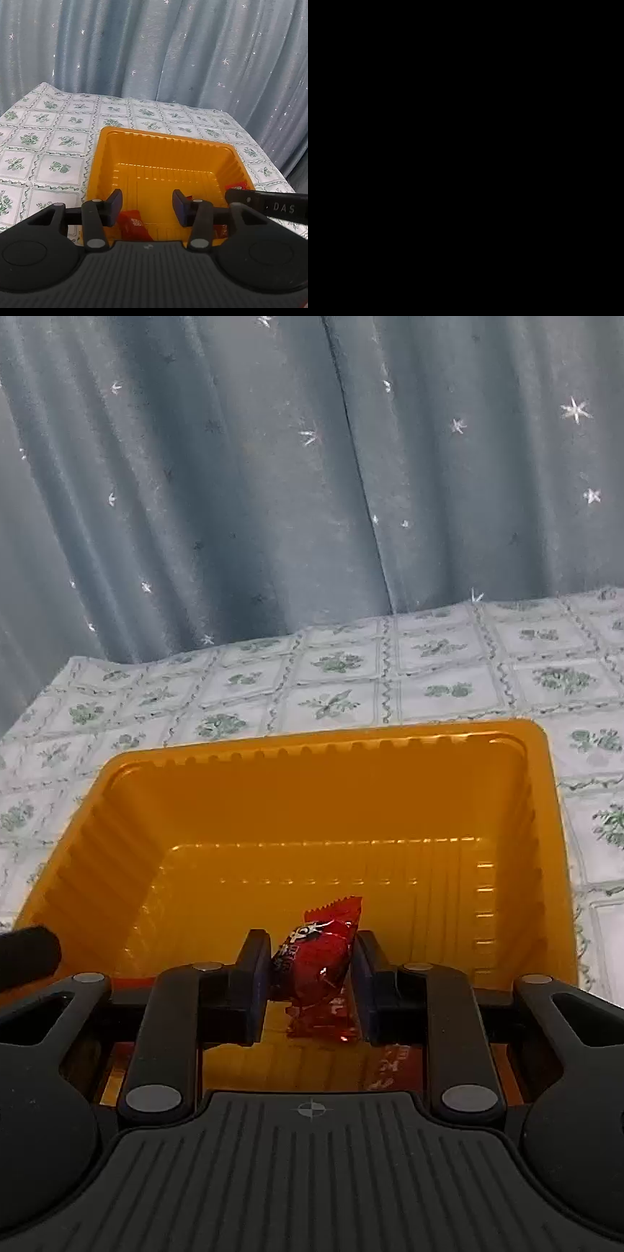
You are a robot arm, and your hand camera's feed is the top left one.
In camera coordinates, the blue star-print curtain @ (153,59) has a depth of 21.3 inches.
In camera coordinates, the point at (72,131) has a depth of 15.0 inches.
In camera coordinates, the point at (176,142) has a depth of 13.0 inches.
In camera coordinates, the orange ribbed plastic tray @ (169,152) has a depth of 13.3 inches.
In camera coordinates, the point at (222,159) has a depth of 14.1 inches.
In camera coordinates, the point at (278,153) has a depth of 43.2 inches.
